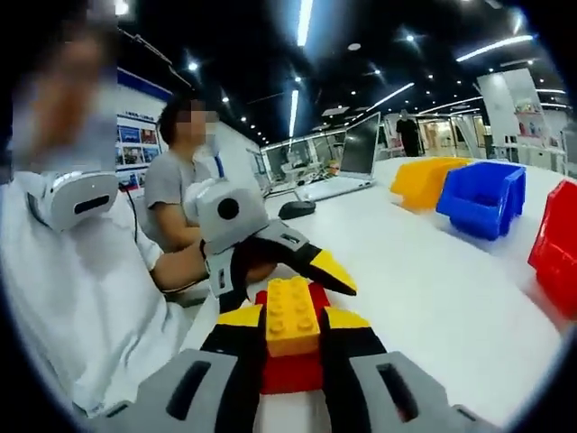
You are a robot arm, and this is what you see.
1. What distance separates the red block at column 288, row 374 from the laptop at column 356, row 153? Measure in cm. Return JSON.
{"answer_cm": 77.2}
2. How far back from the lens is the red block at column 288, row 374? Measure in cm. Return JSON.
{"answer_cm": 7.6}
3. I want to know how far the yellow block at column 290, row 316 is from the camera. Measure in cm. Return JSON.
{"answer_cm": 9.8}
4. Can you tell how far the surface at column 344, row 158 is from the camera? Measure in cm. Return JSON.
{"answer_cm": 85.1}
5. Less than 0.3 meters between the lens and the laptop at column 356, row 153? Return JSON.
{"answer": false}
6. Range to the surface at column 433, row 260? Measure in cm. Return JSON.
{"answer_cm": 17.0}
